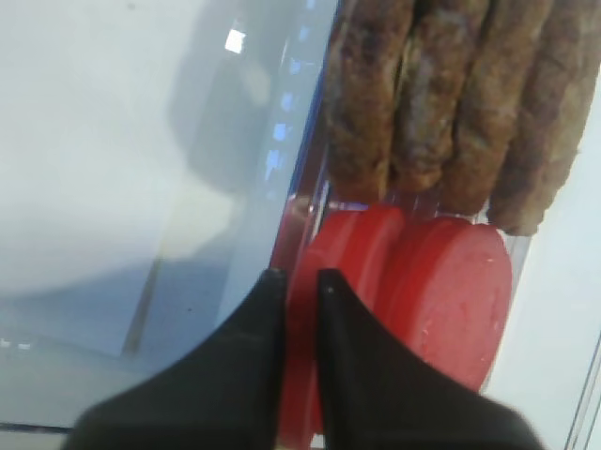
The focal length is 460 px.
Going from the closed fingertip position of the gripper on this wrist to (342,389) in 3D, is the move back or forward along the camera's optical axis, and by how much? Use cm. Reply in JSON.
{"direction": "back", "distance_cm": 5.8}

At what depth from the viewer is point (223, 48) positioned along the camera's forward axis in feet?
0.543

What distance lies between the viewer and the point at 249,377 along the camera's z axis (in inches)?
2.67

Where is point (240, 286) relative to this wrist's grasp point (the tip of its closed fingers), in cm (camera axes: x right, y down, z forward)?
(-2.4, 0.4, 5.7)

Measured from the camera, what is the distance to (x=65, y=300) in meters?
0.161

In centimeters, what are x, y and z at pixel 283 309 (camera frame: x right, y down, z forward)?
(-0.4, 2.2, 10.2)

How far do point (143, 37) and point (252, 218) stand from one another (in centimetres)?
7.4

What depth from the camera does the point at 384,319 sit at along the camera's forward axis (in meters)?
0.155

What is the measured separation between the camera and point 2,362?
0.519ft

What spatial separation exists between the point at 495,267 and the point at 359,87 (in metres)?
0.120

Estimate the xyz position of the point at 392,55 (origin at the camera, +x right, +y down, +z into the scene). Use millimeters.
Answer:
(20, -34, 101)

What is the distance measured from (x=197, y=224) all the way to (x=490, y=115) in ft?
0.349

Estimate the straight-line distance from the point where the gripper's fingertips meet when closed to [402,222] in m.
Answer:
0.057

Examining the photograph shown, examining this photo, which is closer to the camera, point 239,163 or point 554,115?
point 554,115

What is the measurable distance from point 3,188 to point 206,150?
0.218 feet

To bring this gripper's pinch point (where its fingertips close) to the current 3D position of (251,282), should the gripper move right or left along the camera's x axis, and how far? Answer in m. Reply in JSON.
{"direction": "left", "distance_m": 0.020}

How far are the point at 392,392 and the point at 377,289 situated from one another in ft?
0.307

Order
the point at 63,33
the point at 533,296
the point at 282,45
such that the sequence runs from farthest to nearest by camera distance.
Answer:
the point at 533,296 → the point at 282,45 → the point at 63,33

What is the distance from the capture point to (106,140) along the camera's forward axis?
15.8cm

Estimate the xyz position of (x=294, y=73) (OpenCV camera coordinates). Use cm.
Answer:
(-0.3, -5.2, 17.4)

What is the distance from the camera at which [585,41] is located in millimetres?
139

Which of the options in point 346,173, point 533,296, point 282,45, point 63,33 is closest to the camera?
point 346,173

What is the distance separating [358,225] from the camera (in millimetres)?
141

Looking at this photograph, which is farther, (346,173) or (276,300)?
(346,173)

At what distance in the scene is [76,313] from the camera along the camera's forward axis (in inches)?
6.43

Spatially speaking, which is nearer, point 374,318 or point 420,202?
point 374,318

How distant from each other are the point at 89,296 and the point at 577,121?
198 mm
